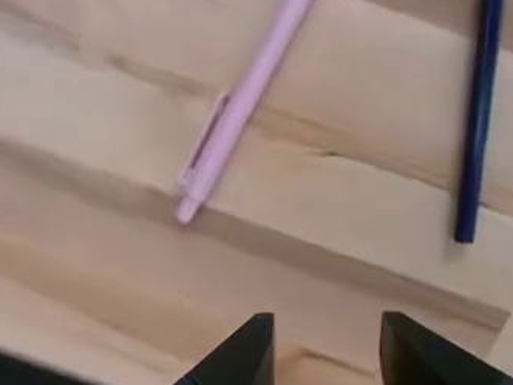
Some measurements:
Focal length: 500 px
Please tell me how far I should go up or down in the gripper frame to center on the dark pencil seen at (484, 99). Move the gripper 0.042 metres up.
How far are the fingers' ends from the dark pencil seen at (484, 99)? Estimated at 0.112 metres.
